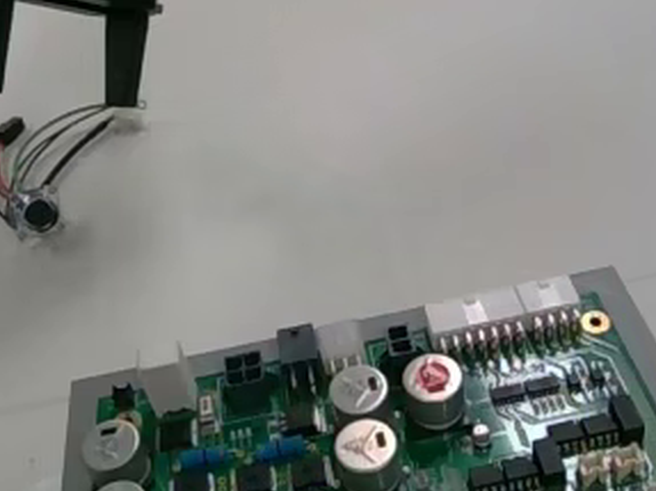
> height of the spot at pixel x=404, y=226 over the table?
Its height is 0.0 inches.
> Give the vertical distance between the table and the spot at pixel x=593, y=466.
Its height is 5.7 inches.
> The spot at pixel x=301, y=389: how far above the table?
It's 5.7 inches up.
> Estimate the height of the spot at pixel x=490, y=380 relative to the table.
Its height is 5.6 inches.
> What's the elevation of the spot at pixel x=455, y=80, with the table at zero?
Its height is 0.0 inches.
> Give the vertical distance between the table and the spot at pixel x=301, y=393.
Its height is 5.7 inches.
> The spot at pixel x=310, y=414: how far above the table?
Its height is 5.7 inches.
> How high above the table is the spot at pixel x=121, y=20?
Its height is 5.4 inches.
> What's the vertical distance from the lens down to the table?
It's 14.7 inches up.
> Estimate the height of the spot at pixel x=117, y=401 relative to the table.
Its height is 5.7 inches.
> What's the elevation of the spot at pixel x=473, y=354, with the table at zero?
Its height is 5.7 inches.
